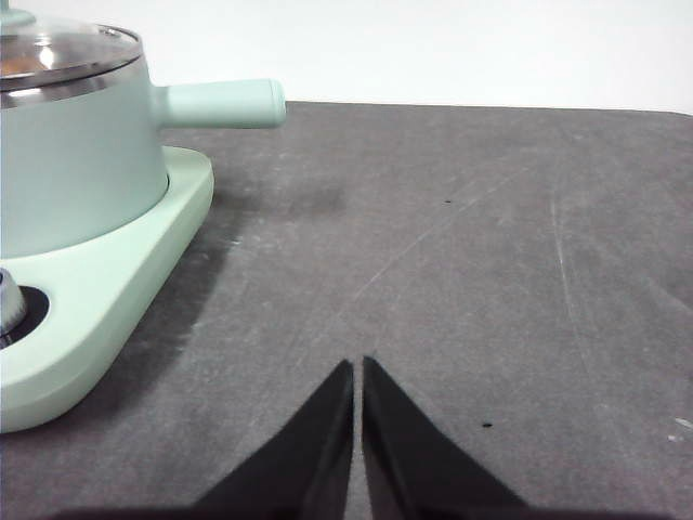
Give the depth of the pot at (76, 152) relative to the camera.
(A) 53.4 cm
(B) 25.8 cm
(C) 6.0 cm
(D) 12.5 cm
(B)
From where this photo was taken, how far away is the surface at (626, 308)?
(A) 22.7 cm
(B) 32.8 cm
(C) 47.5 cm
(B)
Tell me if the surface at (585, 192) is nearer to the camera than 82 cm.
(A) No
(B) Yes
(B)
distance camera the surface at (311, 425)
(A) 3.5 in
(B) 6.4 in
(A)
